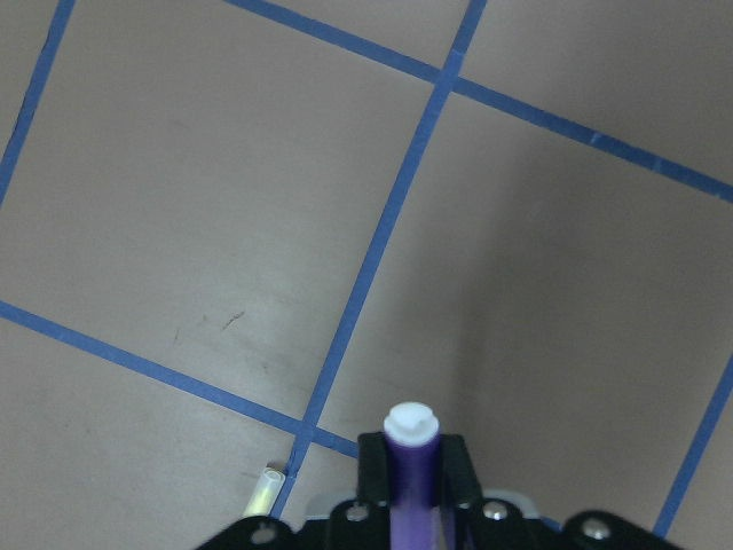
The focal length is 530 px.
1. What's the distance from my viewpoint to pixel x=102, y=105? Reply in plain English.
Pixel x=102, y=105 sits 33.6 centimeters from the camera.
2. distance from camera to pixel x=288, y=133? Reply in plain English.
Pixel x=288, y=133 sits 33.5 centimeters from the camera.
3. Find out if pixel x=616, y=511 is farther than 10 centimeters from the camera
yes
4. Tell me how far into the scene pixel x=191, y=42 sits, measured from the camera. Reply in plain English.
The camera sees pixel x=191, y=42 at a depth of 33.3 centimeters.
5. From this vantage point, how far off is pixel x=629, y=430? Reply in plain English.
Judging by eye, pixel x=629, y=430 is 34.1 centimeters from the camera.
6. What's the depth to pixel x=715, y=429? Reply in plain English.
From the lens, pixel x=715, y=429 is about 34.0 centimeters away.
